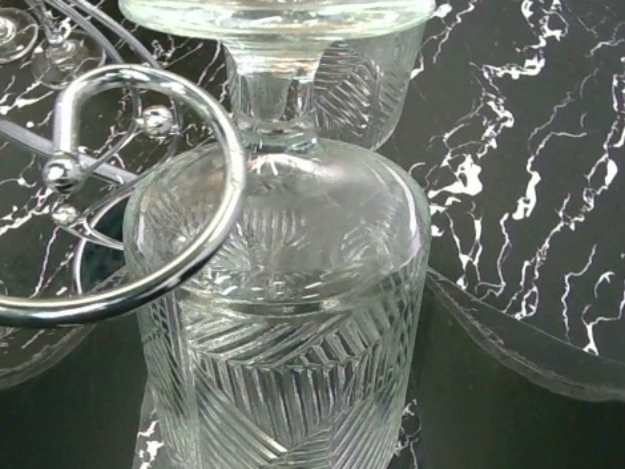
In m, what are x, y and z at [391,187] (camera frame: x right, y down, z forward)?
(0.017, -0.010, 0.115)

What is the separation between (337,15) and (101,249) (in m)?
0.36

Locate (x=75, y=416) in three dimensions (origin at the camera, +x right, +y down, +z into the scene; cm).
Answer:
(-3.7, 2.9, 8.1)

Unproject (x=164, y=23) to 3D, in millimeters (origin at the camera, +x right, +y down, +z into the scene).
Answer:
(-25, -35, 84)

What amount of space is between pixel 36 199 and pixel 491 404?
0.44 meters

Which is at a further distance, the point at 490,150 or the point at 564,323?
the point at 490,150

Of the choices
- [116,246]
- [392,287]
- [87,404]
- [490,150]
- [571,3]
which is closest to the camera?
[87,404]

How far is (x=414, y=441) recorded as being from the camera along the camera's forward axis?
38.4 centimetres

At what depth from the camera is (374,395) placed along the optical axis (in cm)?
11.9

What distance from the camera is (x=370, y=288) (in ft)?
0.34

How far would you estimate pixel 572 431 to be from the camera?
5.8 cm

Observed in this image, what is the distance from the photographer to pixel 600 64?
517mm

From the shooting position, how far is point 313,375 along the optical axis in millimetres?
107

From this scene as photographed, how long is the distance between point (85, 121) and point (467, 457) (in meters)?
0.46

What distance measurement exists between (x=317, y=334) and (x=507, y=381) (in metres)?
0.04

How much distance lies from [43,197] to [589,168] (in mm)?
481

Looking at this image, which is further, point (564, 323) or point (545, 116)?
point (545, 116)

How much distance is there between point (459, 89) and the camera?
1.628 feet

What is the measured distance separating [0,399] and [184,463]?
8.1 cm

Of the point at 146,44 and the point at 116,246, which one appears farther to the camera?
the point at 146,44

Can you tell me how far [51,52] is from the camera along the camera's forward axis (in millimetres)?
477

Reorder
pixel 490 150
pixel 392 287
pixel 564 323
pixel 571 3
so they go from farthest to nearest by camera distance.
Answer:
1. pixel 571 3
2. pixel 490 150
3. pixel 564 323
4. pixel 392 287

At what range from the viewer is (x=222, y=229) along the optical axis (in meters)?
0.08
